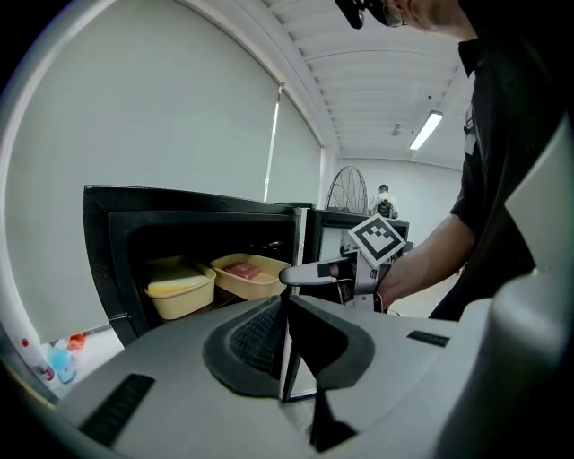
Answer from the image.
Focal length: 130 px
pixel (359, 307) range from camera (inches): 6
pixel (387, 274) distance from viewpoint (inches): 6
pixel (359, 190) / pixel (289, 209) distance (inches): 126
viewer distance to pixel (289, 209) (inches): 12
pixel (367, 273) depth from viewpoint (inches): 6
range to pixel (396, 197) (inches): 107
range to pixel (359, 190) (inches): 112
